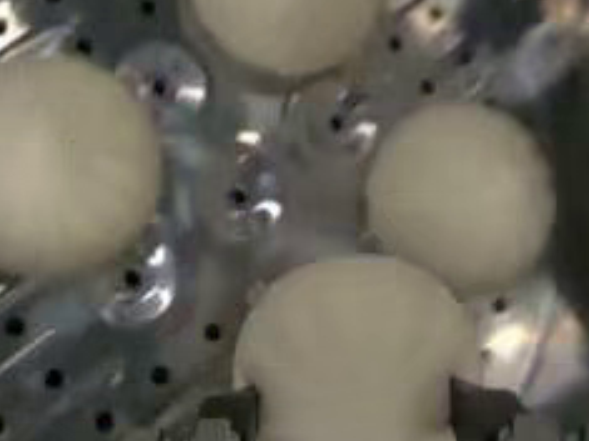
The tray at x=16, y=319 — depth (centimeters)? 29.3 cm
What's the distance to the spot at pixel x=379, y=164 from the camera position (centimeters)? 32.1 cm
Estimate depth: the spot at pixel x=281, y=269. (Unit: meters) 0.320 m
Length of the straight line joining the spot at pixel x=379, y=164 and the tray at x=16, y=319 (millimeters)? 145 mm
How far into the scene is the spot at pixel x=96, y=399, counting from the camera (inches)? 11.6 in
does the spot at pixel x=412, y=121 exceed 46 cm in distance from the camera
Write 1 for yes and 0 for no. 0
